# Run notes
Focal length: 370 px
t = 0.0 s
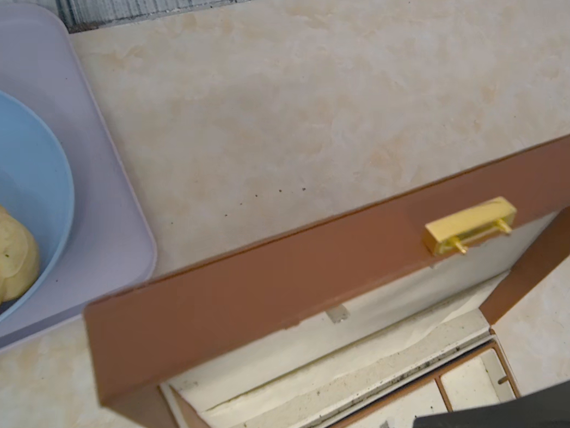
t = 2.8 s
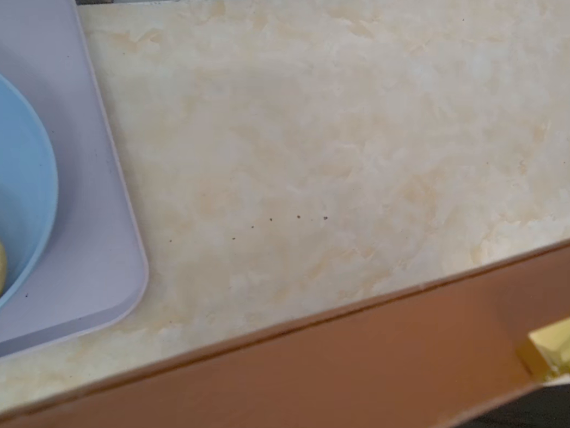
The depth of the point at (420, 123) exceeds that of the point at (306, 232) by 5.3 cm.
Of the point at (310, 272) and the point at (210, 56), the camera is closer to the point at (310, 272).
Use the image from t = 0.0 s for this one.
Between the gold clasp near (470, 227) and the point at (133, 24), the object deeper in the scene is the point at (133, 24).
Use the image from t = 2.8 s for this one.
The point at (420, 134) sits 34.8 cm from the camera.
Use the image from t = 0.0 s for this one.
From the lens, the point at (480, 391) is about 25.5 cm away.
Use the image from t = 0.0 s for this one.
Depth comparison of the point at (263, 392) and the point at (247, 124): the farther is the point at (247, 124).
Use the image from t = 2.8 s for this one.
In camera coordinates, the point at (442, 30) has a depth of 39.3 cm.
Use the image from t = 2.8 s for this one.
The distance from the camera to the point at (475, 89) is 37.7 cm.
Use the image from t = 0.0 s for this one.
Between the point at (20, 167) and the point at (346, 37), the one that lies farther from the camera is the point at (346, 37).
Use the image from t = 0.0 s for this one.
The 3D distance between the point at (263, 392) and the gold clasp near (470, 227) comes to 14.3 cm.
